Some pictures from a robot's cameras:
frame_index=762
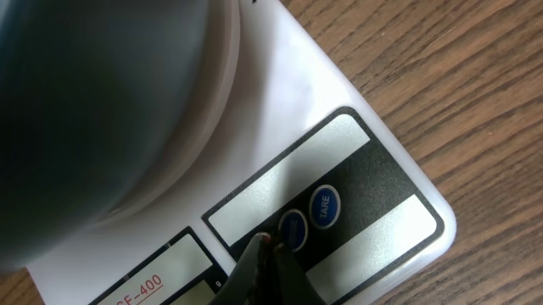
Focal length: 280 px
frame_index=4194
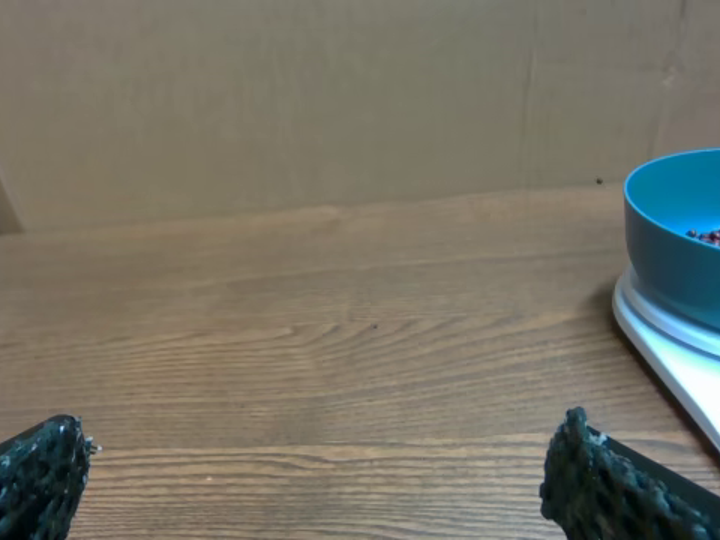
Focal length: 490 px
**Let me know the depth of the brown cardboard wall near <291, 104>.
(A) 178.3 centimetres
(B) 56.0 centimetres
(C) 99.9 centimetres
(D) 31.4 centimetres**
B

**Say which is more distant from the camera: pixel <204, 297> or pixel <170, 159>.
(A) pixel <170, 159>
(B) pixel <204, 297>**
A

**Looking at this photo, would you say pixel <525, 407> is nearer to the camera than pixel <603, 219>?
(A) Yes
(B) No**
A

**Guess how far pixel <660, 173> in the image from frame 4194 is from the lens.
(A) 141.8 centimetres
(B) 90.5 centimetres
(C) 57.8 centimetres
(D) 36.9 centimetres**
D

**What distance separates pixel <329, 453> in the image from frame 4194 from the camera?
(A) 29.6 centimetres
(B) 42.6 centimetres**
A

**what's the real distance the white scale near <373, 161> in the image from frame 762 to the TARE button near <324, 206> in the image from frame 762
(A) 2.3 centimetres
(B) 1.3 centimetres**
A

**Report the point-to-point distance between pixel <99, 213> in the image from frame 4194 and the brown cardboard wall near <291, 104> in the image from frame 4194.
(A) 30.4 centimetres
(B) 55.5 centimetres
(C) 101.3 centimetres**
A

